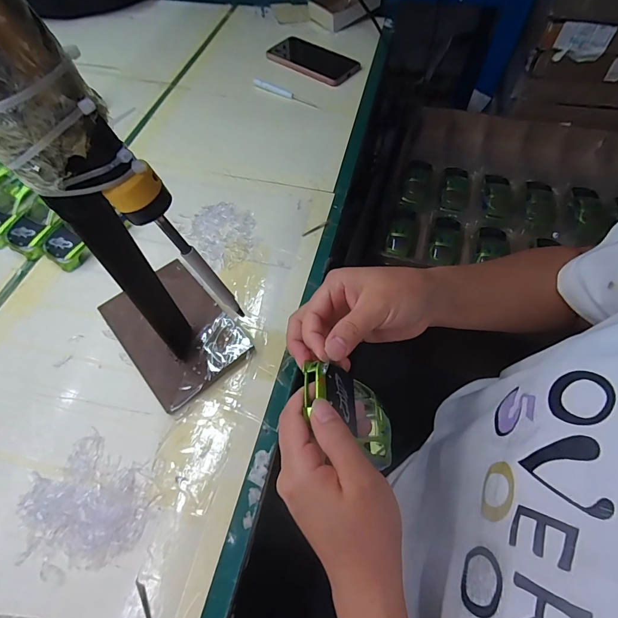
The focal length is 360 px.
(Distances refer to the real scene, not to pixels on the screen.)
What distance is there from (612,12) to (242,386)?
896mm

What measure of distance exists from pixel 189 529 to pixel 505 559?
22.5 cm

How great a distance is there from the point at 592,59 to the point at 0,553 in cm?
112.5

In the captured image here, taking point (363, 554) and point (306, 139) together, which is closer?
point (363, 554)

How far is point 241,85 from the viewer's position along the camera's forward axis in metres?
0.610

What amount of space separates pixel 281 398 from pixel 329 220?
0.233 meters

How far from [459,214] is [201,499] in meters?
0.637

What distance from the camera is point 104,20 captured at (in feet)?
2.399

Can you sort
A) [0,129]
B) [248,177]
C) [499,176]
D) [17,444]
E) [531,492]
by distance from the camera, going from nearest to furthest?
1. [0,129]
2. [531,492]
3. [17,444]
4. [248,177]
5. [499,176]

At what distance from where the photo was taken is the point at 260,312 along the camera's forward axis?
0.390m

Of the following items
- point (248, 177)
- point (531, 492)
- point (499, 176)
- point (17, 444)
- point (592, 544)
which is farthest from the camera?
point (499, 176)

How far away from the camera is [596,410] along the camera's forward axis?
7.84 inches

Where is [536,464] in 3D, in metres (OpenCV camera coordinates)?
(0.131, 0.089, 0.211)

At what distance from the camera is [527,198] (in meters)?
0.693

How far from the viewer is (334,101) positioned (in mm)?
588

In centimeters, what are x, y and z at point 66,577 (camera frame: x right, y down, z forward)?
(-18.4, 20.3, 27.0)

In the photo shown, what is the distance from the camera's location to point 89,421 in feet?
1.087

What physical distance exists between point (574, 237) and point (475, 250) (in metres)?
0.191

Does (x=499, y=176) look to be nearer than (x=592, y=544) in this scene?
No

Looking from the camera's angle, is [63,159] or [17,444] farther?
[17,444]

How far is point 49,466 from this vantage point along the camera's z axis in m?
0.310

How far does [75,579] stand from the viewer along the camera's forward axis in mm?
269

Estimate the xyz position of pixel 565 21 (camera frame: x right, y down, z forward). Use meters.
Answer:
(0.461, -0.519, 0.661)
